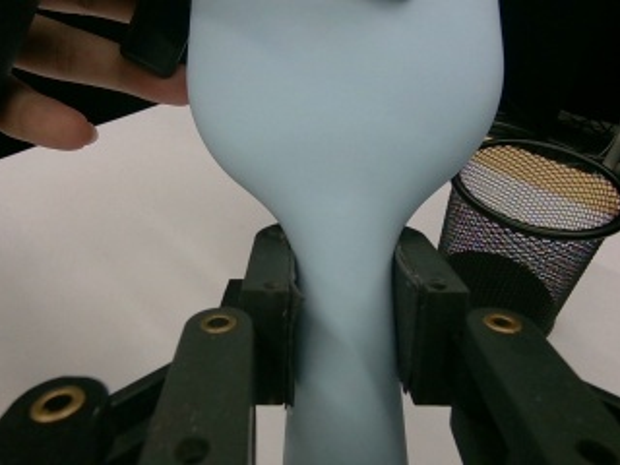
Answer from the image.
Input: In this picture, how far from the camera is pixel (570, 185)?
Output: 25 cm
Input: Distance of pixel (266, 332) from the lens?
Output: 7 cm
Input: If I'm looking through this camera, how far away is pixel (270, 305)?
Output: 7 cm
Input: I'd like to know the distance between pixel (309, 196) and pixel (270, 305).
Output: 3 cm
